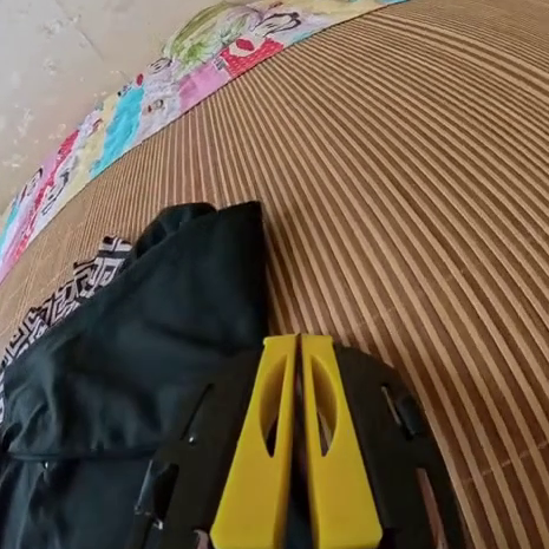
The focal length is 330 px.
For this image, is the camera closer to the spot at pixel (528, 239) or not, when compared with the spot at pixel (485, 544)? Return JSON.
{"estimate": false}

The spot at pixel (468, 361) is how far from the camera? Use inches. Roughly is fine. Return JSON.
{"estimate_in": 5}

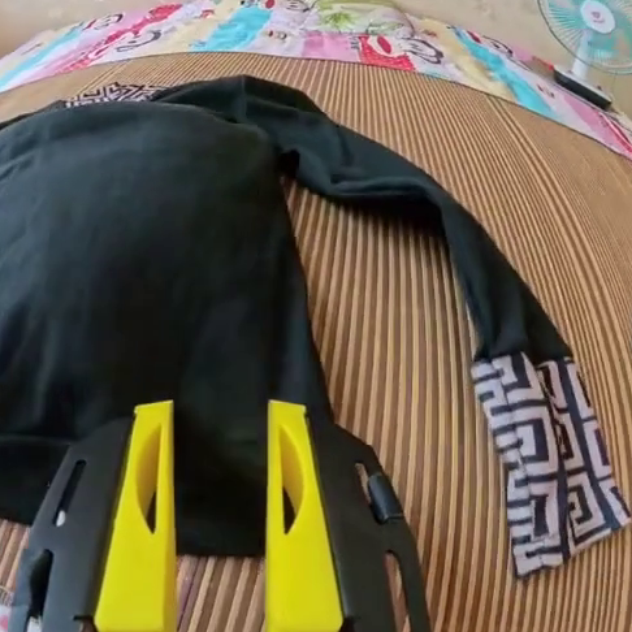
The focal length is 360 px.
For this image, is the camera closer to the spot at pixel (12, 526) or not, when compared with the spot at pixel (488, 388)? Return JSON.
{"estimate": true}

The spot at pixel (458, 587) is how far from the camera? Use inches. Roughly is fine. Return JSON.
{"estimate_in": 6}

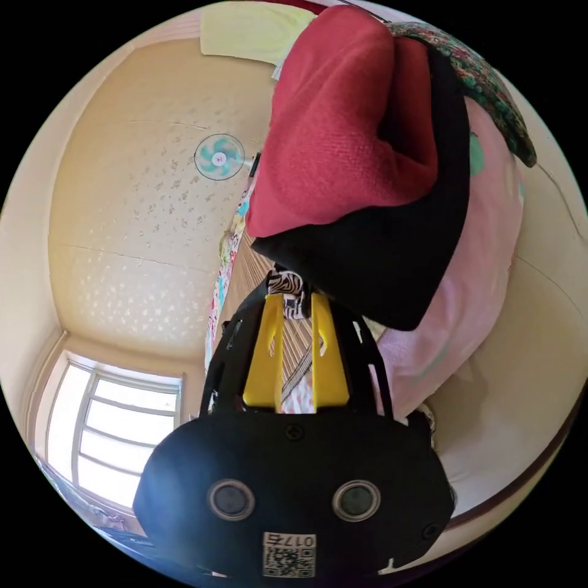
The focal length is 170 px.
For this image, is the camera closer to the spot at pixel (215, 201) or not, when compared with the spot at pixel (299, 372)? Return JSON.
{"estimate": false}

The spot at pixel (179, 326) is how far from the camera? Use inches. Roughly is fine. Return JSON.
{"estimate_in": 73}

